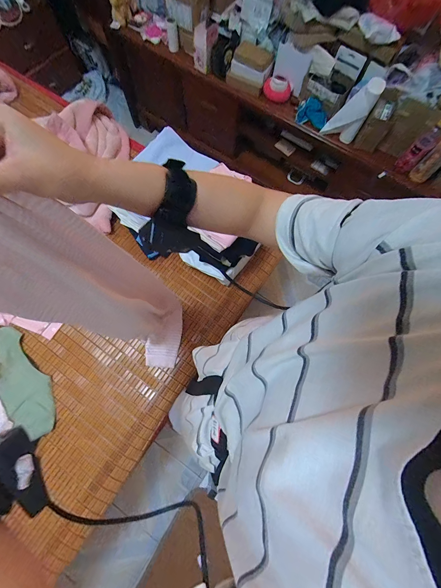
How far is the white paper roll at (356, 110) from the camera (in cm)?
94.9
